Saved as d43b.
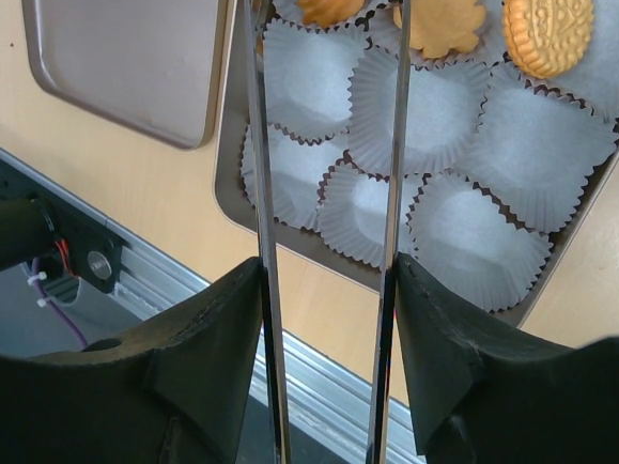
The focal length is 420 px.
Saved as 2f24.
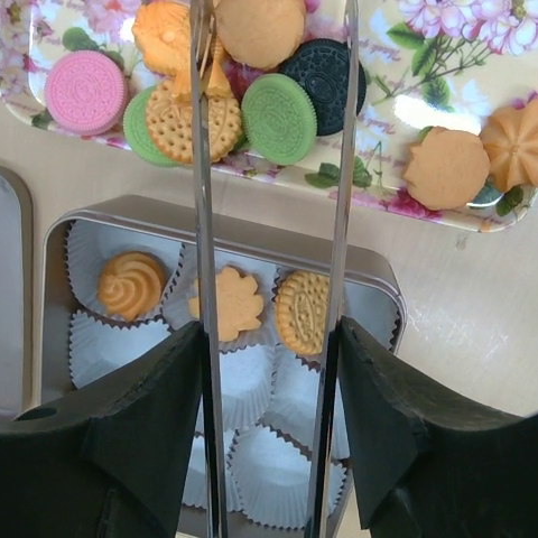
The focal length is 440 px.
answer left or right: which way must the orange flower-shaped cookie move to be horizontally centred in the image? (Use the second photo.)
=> left
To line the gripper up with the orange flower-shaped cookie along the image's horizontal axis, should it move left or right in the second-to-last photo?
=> right
